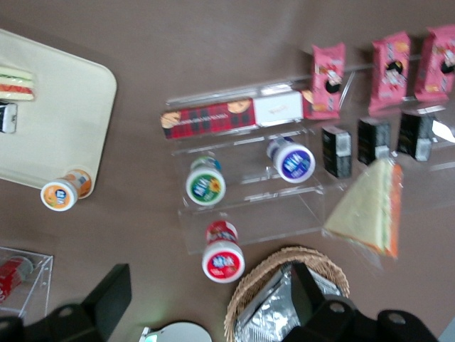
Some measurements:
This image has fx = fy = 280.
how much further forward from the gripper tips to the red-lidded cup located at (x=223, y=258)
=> 19.5 cm
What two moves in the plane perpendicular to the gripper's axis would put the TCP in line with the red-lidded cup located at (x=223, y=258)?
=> left by 0.1 cm, then down by 8.6 cm
